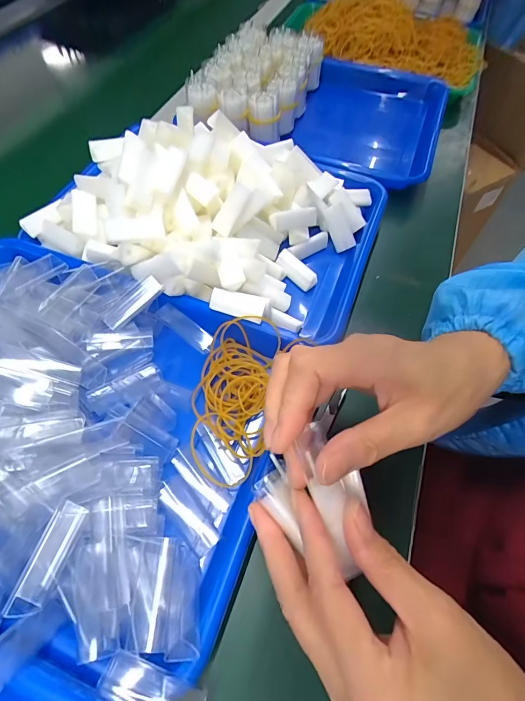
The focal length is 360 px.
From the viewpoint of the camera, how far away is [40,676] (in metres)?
0.184

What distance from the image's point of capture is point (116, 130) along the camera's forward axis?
1.410 m

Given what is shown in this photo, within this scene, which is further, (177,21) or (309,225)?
(177,21)

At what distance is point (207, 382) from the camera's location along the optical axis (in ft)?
0.982

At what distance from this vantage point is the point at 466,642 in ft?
0.535

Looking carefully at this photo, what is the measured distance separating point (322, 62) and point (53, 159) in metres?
1.471

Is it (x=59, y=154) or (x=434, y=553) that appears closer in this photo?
(x=434, y=553)

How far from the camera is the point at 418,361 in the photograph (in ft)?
0.644

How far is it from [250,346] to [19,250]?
0.241 meters

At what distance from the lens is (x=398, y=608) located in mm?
170

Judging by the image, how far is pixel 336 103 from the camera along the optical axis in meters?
0.603

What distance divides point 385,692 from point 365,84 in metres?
0.694

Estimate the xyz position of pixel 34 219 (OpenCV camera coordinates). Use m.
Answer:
(-0.216, -0.125, 0.347)

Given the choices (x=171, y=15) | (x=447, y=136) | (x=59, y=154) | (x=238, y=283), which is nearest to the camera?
(x=238, y=283)

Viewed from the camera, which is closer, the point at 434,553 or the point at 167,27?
the point at 434,553

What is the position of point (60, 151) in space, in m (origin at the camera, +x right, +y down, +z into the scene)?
(-0.837, -0.824, 1.513)

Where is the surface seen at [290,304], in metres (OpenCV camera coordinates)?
(0.026, -0.043, 0.340)

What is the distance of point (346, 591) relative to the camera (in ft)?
0.556

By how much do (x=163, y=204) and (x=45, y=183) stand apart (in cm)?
173.2

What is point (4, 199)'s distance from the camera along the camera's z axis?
1.674 m

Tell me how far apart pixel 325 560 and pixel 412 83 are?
64.8 centimetres

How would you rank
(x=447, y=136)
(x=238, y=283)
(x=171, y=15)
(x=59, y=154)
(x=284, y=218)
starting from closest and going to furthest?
(x=238, y=283), (x=284, y=218), (x=447, y=136), (x=171, y=15), (x=59, y=154)
